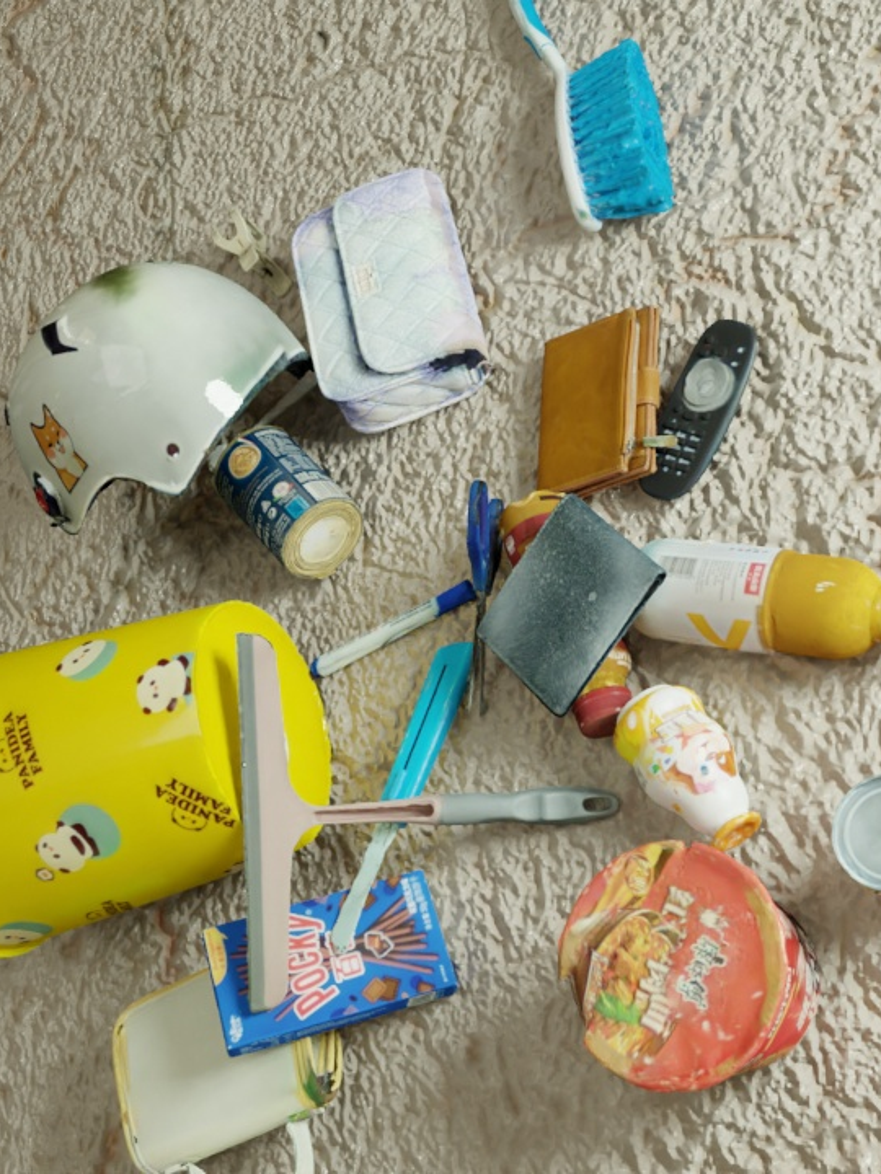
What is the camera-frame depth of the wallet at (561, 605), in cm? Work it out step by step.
Edge pixels: (618, 531), (512, 673)
Actual size across the line of sight ≈ 11.6 cm
Size in the image = √((618 − 512)² + (673 − 531)²) = 177 px
Focal length ≈ 1500 px
Distance from the camera = focal length × actual size / size in the image = 1500 × 11.6 / 177 = 98.3 cm
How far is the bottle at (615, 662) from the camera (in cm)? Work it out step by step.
Edge pixels: (511, 503), (610, 736)
Actual size across the line of sight ≈ 17.4 cm
Size in the image = √((610 − 511)² + (736 − 503)²) = 253 px
Distance from the camera = focal length × actual size / size in the image = 1500 × 17.4 / 253 = 103.2 cm
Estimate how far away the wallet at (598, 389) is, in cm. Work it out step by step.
Edge pixels: (605, 317), (596, 492)
Actual size across the line of sight ≈ 12.5 cm
Size in the image = √((605 − 596)² + (492 − 317)²) = 175 px
Distance from the camera = focal length × actual size / size in the image = 1500 × 12.5 / 175 = 107.1 cm
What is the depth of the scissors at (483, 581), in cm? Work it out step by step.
Edge pixels: (486, 483), (478, 706)
Actual size across the line of sight ≈ 15.7 cm
Size in the image = √((486 − 478)² + (706 − 483)²) = 223 px
Distance from the camera = focal length × actual size / size in the image = 1500 × 15.7 / 223 = 105.6 cm
